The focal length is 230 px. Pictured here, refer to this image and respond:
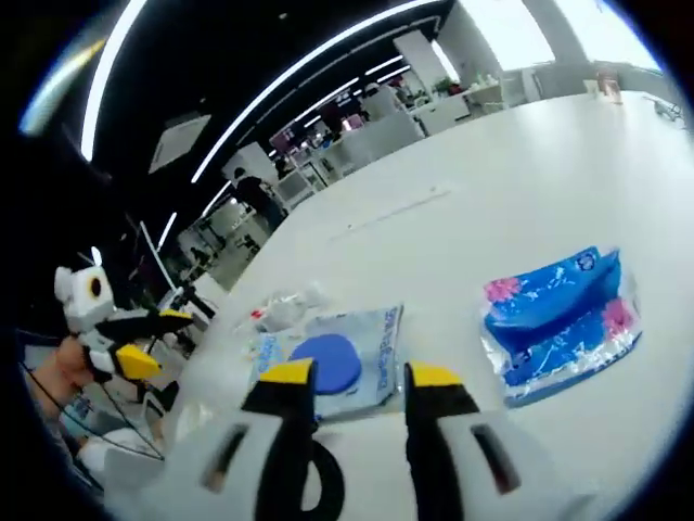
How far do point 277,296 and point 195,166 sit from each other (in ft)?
17.932

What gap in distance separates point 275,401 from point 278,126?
21.045 feet

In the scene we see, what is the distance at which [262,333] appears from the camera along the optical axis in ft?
0.983

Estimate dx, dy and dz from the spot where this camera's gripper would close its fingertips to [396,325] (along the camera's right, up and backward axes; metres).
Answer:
(0.025, -0.003, -0.080)

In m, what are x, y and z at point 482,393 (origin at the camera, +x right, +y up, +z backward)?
(0.091, -0.095, -0.128)

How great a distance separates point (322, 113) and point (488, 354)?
11.502ft

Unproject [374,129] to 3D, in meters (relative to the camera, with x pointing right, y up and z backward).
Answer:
(0.097, 0.767, -1.138)

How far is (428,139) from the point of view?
773 mm

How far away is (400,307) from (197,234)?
630.7 cm

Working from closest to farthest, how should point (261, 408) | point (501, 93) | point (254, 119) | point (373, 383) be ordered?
1. point (261, 408)
2. point (373, 383)
3. point (501, 93)
4. point (254, 119)

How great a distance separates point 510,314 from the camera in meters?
0.141

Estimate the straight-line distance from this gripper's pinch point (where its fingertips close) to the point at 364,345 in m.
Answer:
0.092

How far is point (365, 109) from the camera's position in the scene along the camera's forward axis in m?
2.200

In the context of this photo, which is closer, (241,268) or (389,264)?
(389,264)

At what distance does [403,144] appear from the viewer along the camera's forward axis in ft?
3.725

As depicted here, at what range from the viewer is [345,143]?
123.7 centimetres

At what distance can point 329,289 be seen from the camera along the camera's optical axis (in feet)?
1.170

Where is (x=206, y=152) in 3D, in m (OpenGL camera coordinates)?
(-3.266, 2.404, -3.676)

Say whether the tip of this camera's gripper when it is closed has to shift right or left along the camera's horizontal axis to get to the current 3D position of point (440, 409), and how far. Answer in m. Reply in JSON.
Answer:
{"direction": "right", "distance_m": 0.021}

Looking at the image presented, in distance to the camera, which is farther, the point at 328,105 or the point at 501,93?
the point at 328,105

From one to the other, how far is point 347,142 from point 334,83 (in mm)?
4774

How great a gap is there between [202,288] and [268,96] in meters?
4.164

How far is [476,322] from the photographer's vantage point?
0.578ft

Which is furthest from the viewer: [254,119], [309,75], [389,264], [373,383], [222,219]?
[222,219]

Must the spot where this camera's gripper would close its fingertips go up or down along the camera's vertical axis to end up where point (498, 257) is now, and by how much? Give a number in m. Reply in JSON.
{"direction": "up", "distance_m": 0.062}

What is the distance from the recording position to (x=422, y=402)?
0.260ft

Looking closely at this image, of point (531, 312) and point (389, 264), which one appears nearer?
point (531, 312)
